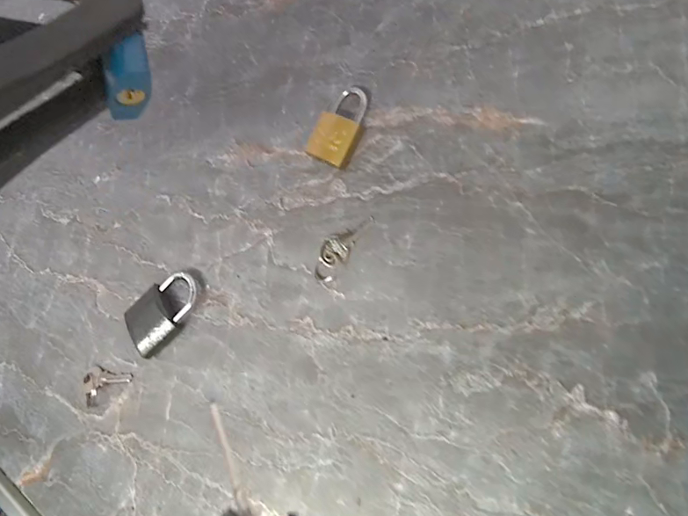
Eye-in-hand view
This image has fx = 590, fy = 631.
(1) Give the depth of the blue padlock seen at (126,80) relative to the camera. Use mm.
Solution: 149 millimeters.
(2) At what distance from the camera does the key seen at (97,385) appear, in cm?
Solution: 35.4 centimeters.
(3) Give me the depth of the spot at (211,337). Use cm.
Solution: 33.3 centimeters.
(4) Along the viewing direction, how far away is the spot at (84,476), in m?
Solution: 0.348 meters.
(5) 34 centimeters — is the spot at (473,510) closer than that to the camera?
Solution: Yes.
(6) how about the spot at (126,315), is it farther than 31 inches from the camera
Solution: No.
